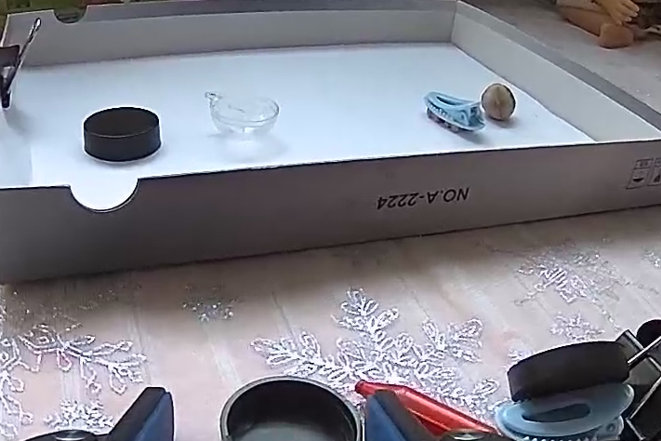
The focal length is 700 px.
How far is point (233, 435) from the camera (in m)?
0.161
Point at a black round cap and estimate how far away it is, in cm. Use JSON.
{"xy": [290, 437], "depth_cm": 16.2}
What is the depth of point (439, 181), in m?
0.238
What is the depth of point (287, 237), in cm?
23.1
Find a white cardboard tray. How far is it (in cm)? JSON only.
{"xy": [352, 164], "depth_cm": 22.2}
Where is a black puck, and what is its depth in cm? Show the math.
Location: (115, 135)
Edge pixels: (84, 138), (159, 130)
Span in the image = √((159 − 84)² + (138 − 130)²) = 75 px
Physical span ≈ 3.2 cm
Distance = focal length × physical span / span in the image = 700 × 3.2 / 75 = 29.9 cm
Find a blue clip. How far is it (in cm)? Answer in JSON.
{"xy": [456, 113], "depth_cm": 33.2}
